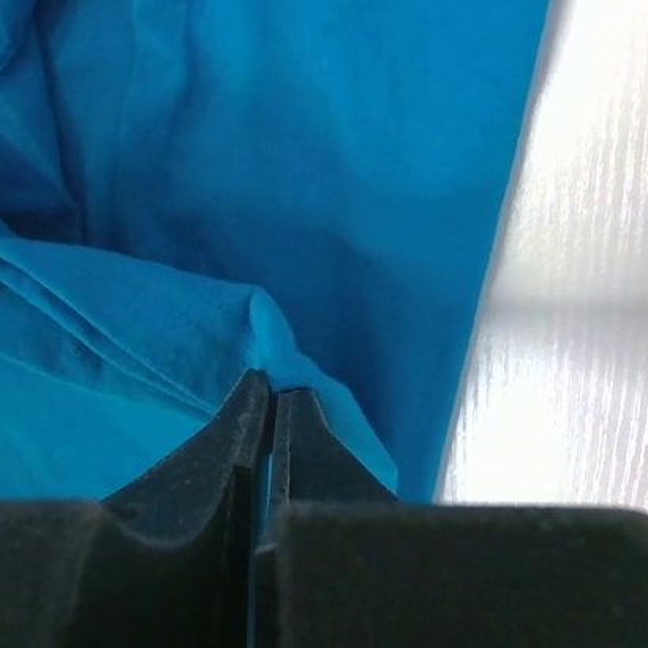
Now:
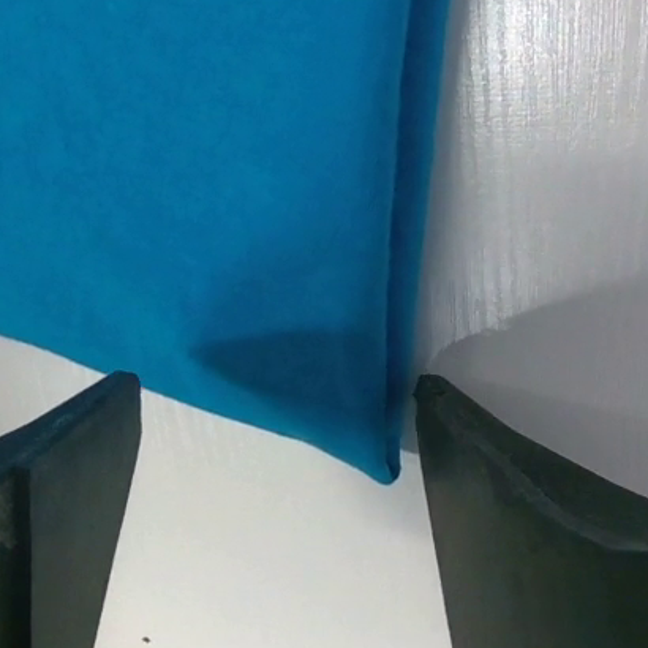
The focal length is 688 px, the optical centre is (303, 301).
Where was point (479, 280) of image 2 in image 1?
hidden
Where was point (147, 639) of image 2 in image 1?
out of view
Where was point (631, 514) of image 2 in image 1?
on the gripper
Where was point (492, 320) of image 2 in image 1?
hidden
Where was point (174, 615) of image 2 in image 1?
out of view
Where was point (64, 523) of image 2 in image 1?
on the gripper
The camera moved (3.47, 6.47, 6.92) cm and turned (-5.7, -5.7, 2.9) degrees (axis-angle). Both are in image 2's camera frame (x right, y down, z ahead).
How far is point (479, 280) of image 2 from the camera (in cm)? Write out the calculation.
Same point in image 1: hidden, so can't triangulate
Estimated depth: about 13.6 cm
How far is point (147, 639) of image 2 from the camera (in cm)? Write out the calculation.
Same point in image 1: out of view, so can't triangulate
Estimated depth: about 25.2 cm
